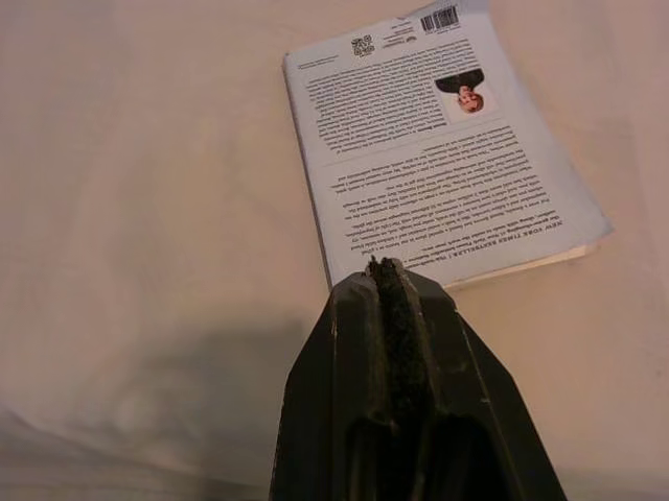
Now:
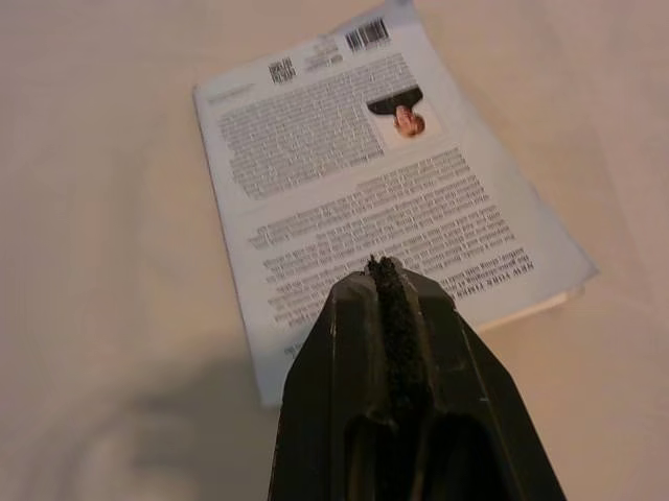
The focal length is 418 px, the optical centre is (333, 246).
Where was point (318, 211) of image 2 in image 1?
[389, 168]
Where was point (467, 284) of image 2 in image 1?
[507, 234]
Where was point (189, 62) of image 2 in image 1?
[282, 32]
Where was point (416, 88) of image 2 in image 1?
[479, 71]
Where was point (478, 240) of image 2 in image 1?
[519, 201]
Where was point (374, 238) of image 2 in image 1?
[434, 193]
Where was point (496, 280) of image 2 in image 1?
[530, 232]
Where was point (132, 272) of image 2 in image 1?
[236, 204]
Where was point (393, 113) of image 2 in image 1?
[457, 91]
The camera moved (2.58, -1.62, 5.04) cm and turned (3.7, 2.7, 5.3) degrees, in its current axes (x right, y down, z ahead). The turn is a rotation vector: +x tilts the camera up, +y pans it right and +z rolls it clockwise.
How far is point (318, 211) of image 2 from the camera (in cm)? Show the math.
Match in image 1: (389, 168)
Lens distortion: small
Without the rotation = (389, 168) rotated by (-3.7, -2.7, -5.3) degrees = (363, 192)
Shift in x = 363 - 318 = 45 px
Pixels from centre = 363 - 333 = 30 px
Depth = (focal length · move right - pixels from centre · move ahead) / shift = (418 · 2.58 - 30 · 5.04) / 45 = (1078.44 - 151.2) / 45 = 927.24 / 45 = 20.6 cm
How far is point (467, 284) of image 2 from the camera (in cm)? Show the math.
Match in image 1: (507, 234)
Lens distortion: small
Without the rotation = (507, 234) rotated by (-3.7, -2.7, -5.3) degrees = (484, 246)
Shift in y = 246 - 284 = -38 px
Pixels from centre = 246 - 246 = 0 px
Depth = (focal length · move down - pixels from centre · move ahead) / shift = (418 · (-1.62) - 0 · 5.04) / (-38) = (-677.16 - 0) / (-38) = -677.16 / (-38) = 17.8 cm
